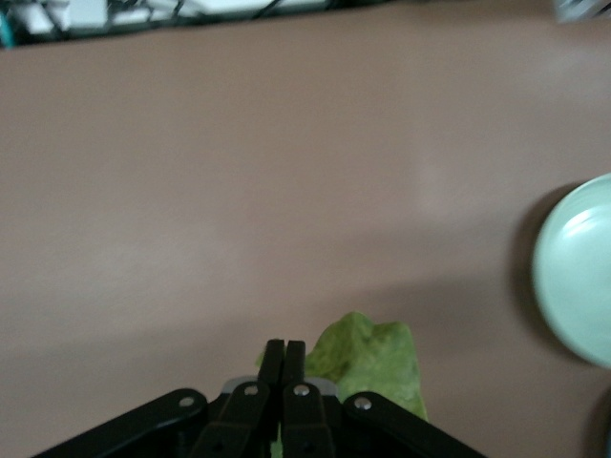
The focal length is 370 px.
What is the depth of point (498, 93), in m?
0.414
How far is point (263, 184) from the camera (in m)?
0.392
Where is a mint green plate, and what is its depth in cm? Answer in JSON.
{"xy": [571, 261], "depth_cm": 39.2}
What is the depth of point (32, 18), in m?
0.395
